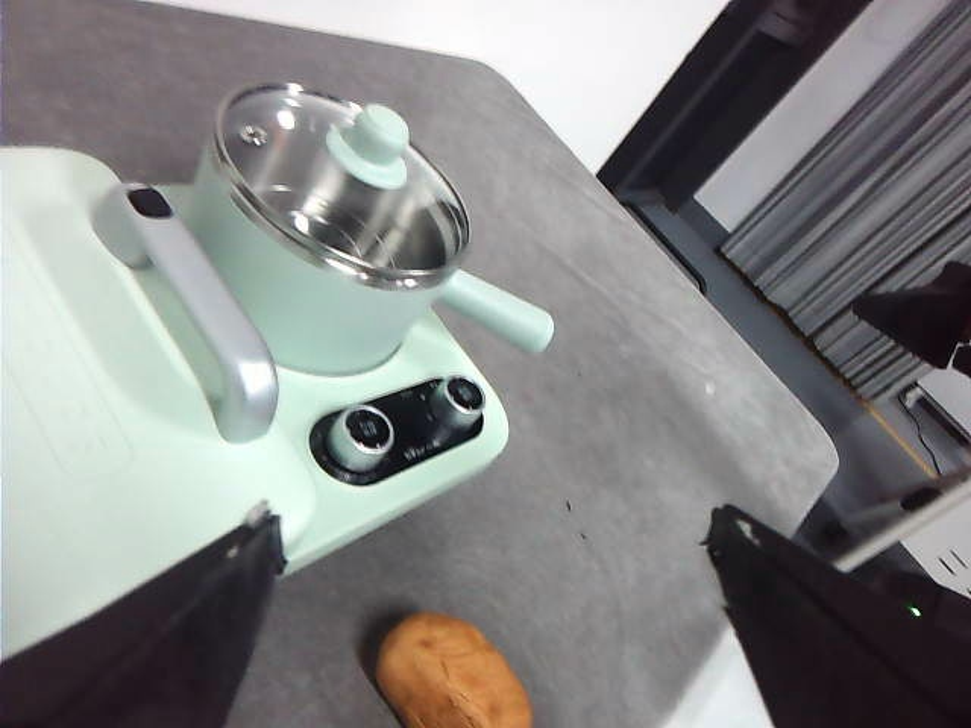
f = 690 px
Query: Claim one: the lid is bigger than the mint-green knob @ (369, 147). Claim two: the mint-green knob is bigger than the lid. Which claim is false, claim one or claim two?
Result: claim two
Query: Is the arm more likely to bump nearby things while moving the mint-green knob than while moving the lid?
Result: no
Query: Gust hitting the lid on its centre-facing side: would it move right or left in the photo?
Result: left
